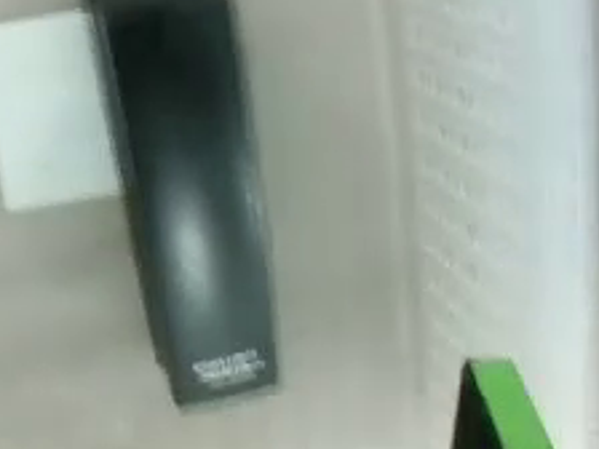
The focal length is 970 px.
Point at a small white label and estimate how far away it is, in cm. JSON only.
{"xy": [36, 62], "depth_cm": 24.6}
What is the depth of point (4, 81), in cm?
24.6
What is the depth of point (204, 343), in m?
0.228
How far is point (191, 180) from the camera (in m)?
0.208
